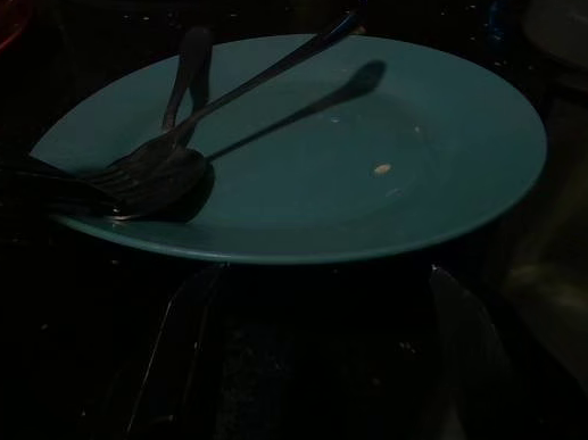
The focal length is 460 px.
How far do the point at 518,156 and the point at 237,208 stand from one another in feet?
0.361

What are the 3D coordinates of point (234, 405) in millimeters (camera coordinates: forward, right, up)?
(133, -17, -53)

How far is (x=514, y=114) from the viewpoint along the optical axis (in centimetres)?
19.7

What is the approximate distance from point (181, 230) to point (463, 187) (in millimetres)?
107

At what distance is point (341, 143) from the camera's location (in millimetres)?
221

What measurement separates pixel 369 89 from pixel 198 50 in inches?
4.00

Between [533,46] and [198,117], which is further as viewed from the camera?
[533,46]

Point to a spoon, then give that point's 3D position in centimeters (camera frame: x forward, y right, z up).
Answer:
[173,166], at (19.6, -5.2, 2.3)

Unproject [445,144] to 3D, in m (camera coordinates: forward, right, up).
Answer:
(0.208, 0.069, 0.034)

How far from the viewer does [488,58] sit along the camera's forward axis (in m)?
0.313

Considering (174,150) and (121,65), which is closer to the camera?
(174,150)

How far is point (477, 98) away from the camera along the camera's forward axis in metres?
0.217

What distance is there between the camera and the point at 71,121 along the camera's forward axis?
0.670 ft

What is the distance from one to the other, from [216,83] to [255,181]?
0.077 meters

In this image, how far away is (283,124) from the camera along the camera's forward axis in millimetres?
232

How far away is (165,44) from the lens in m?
0.300

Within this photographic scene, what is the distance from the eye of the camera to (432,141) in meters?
0.214

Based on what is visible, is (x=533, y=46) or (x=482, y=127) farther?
(x=533, y=46)
